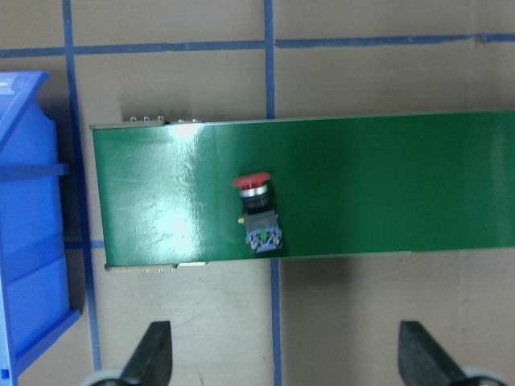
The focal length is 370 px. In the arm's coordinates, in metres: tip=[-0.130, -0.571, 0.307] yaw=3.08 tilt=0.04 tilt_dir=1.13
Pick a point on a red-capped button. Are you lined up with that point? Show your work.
Red-capped button: at (251, 181)
Spot straight below the gripper: (274, 218)
Gap right in the picture ≈ -0.024 m
Gap up in the picture ≈ 0.039 m
Picture right, in the arm's axes = (cos(yaw), sin(yaw)) = (cos(3.08), sin(3.08)) = (-0.998, 0.062)
Picture up, in the arm's axes = (-sin(yaw), cos(yaw)) = (-0.062, -0.998)
Move = gap right × picture right + gap up × picture up = -0.024 × (-0.998, 0.062) + 0.039 × (-0.062, -0.998) = (0.022, -0.040) m
New position = tip + move = (-0.130, -0.571) + (0.022, -0.040) = (-0.108, -0.611) m
Distance to move = √(0.022² + (-0.040)²) = 0.046 m
Lined up (within 0.02 m)? 0.046 ≥ 0.02, so no
